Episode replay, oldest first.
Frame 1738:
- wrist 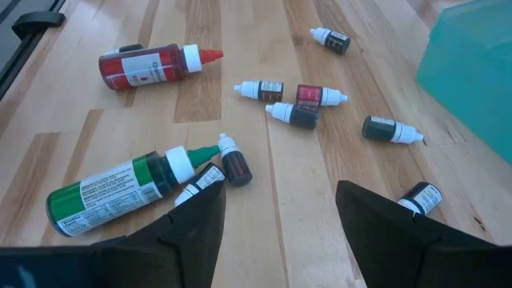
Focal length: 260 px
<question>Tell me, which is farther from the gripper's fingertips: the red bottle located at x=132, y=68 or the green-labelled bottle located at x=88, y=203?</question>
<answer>The red bottle</answer>
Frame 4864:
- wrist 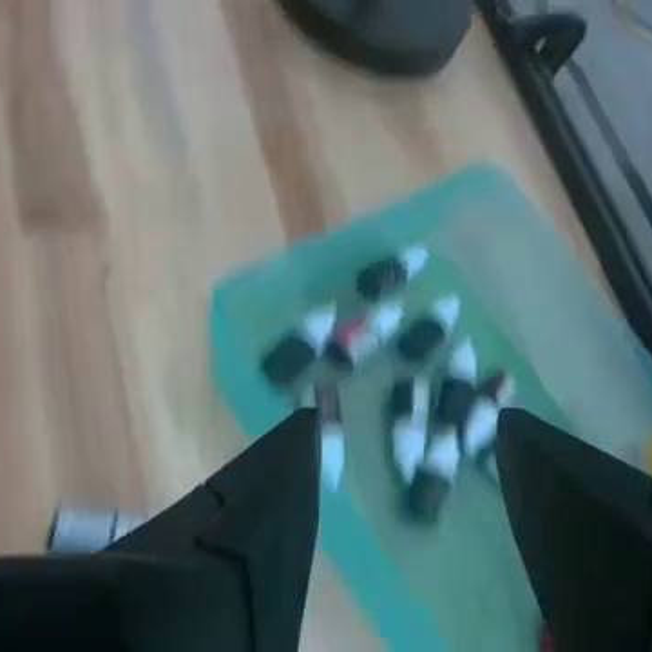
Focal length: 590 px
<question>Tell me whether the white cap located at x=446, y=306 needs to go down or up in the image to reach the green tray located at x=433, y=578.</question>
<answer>Down</answer>
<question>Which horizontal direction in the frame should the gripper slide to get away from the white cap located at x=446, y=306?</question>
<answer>Left</answer>
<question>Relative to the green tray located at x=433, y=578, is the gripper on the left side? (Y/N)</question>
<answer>Y</answer>
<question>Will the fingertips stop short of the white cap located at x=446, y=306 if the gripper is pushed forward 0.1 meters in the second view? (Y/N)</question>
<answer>Y</answer>
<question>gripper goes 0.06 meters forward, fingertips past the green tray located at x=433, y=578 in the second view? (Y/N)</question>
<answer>N</answer>
